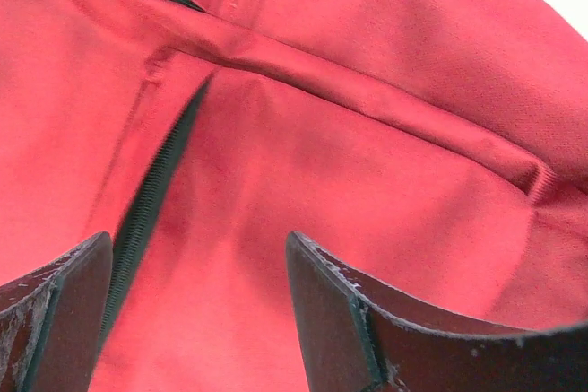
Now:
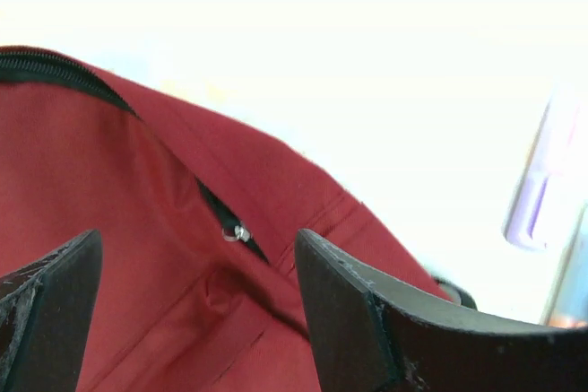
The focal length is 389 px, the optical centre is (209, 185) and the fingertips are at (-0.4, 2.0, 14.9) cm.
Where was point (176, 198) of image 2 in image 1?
out of view
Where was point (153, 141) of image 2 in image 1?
out of view
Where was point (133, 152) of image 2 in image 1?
out of view
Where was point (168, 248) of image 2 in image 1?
[109, 51]
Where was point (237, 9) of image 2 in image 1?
out of view
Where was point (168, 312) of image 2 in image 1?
[133, 113]
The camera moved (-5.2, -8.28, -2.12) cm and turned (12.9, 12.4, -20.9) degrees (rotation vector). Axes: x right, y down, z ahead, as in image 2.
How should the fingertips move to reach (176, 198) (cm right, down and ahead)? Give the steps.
Match in image 1: out of view, so can't triangulate
Depth by eye ≈ 20.5 cm
Right of the camera = (x - centre x) · depth / focal length = (176 - 209) · 20.5 / 389 = -1.7 cm
Down from the camera = (y - centre y) · depth / focal length = (198 - 185) · 20.5 / 389 = 0.7 cm
Offset = (right, down, depth) - fingertips = (-1.7, 0.7, 20.5) - (-0.4, 2.0, 14.9) = (-1.3, -1.3, 5.6) cm
Between the fingers? no
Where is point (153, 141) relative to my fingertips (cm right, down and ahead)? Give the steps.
Match in image 1: out of view, so can't triangulate
Depth by eye ≈ 19.9 cm
Right of the camera = (x - centre x) · depth / focal length = (153 - 209) · 19.9 / 389 = -2.9 cm
Down from the camera = (y - centre y) · depth / focal length = (141 - 185) · 19.9 / 389 = -2.3 cm
Offset = (right, down, depth) - fingertips = (-2.9, -2.3, 19.9) - (-0.4, 2.0, 14.9) = (-2.5, -4.3, 5.0) cm
Between the fingers? no
